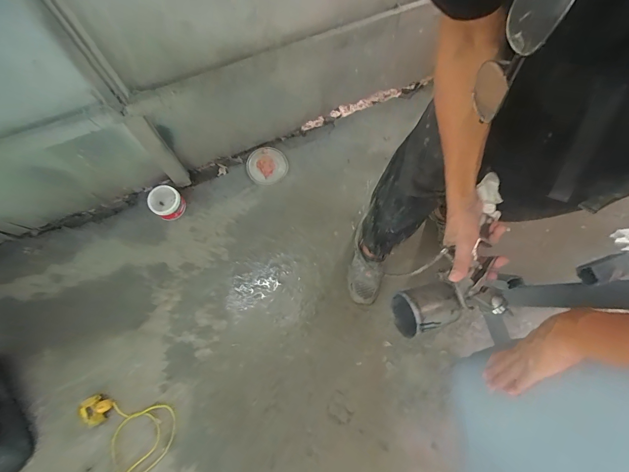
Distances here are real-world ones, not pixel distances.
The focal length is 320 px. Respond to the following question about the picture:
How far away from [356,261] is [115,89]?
82.2cm

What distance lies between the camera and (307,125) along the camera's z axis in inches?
50.81

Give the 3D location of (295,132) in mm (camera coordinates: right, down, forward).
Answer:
(-73, -408, 1264)

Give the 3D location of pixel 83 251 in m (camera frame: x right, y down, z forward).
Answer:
(-0.778, 0.053, 1.082)

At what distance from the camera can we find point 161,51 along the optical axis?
680mm

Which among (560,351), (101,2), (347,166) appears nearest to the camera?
(560,351)

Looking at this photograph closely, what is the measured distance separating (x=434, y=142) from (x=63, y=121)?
32.16 inches

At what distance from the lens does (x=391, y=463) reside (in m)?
0.994

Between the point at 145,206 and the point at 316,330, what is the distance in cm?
73.4

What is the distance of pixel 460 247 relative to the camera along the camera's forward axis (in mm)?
489

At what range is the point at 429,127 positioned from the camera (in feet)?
2.064

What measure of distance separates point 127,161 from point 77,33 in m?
0.513

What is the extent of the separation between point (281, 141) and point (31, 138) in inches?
28.74

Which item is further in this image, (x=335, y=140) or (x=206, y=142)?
(x=335, y=140)

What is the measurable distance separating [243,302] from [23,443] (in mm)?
751

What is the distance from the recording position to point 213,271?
3.605ft

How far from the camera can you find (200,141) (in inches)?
40.91

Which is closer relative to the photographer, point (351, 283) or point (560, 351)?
point (560, 351)

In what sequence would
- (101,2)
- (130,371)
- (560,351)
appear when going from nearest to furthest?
1. (560,351)
2. (101,2)
3. (130,371)

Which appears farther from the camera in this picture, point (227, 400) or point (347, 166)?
point (347, 166)

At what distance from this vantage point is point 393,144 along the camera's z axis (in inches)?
48.46

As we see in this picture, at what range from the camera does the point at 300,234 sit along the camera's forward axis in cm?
116.7

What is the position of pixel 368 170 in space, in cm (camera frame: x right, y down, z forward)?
(20.5, -24.9, 122.7)
